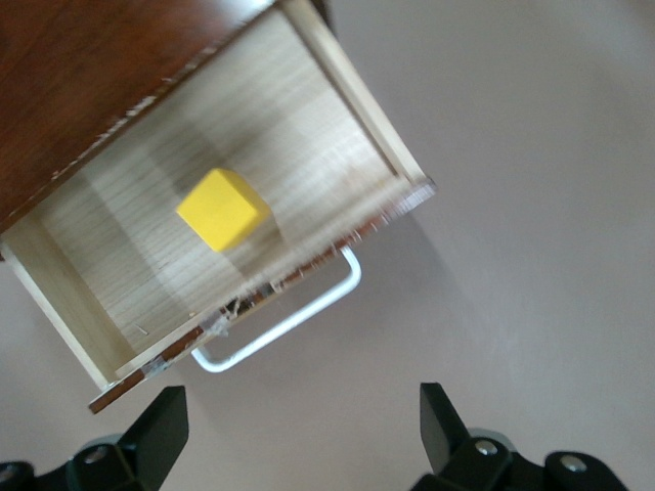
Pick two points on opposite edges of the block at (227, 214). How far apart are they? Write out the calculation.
Real size ≈ 5.5 cm
Edge pixels: (198, 183), (247, 235)
Size in pixels = √((247 - 198)² + (235 - 183)²) = 71 px
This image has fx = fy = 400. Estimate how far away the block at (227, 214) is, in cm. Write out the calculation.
Depth = focal length × real size / size in pixels = 400 × 5.5 / 71 = 31.0 cm
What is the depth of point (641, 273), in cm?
43.5
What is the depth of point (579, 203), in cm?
43.8
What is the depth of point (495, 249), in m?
0.451
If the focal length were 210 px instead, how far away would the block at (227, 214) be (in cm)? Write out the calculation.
Depth = focal length × real size / size in pixels = 210 × 5.5 / 71 = 16.3 cm
